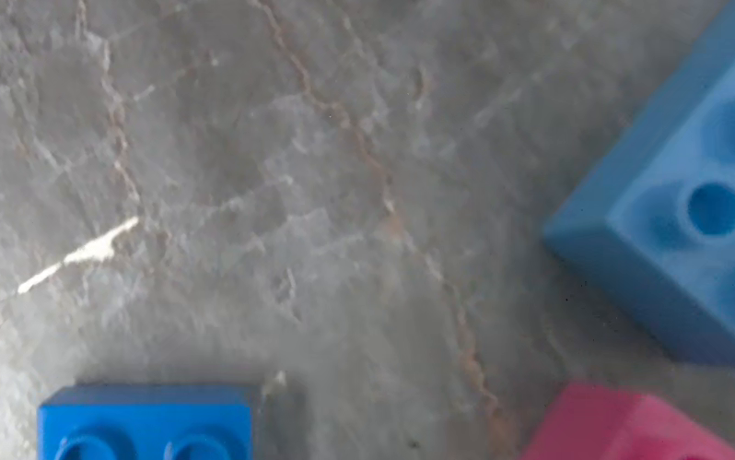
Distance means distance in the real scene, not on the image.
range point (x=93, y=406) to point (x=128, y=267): 2.9 cm.
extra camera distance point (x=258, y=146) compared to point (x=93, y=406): 3.1 cm.
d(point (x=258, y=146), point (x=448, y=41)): 3.8 cm.
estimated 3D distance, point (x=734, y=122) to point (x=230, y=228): 7.3 cm.
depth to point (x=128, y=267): 10.6 cm.
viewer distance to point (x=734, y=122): 11.1 cm.
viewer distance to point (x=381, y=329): 11.7 cm.
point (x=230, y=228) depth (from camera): 11.2 cm.
